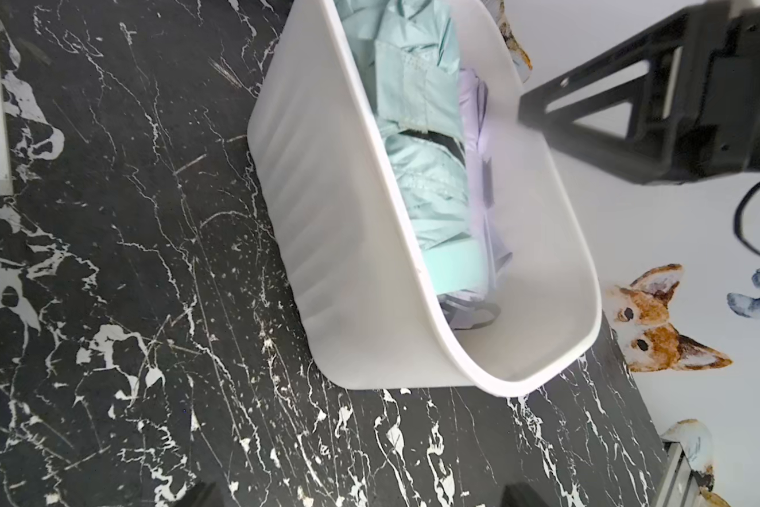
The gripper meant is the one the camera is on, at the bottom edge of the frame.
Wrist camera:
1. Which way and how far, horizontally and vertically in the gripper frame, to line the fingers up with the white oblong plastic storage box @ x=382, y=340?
Right: 0.009 metres, down: 0.023 metres.
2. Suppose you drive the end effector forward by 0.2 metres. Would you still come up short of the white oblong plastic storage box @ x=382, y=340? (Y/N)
N.
